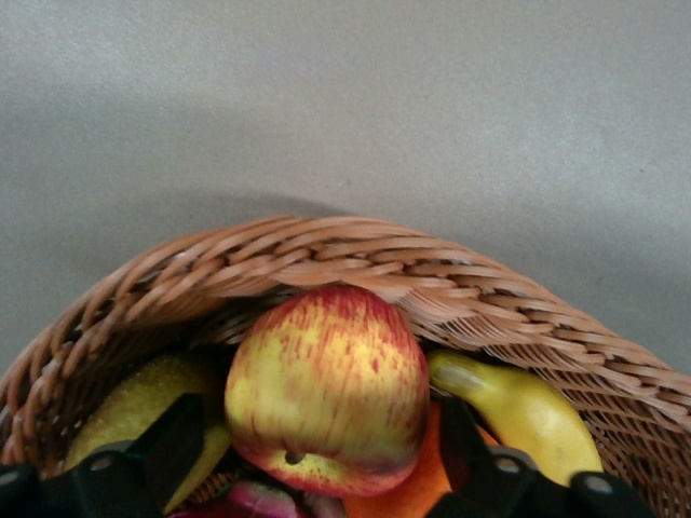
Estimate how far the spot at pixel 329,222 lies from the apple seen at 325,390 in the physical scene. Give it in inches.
About 1.9 inches.
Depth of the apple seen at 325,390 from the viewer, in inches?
About 4.6 inches.
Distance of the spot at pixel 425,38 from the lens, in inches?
About 6.6 inches.
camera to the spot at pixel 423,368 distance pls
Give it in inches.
About 5.3 inches.
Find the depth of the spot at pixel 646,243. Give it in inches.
About 7.5 inches.
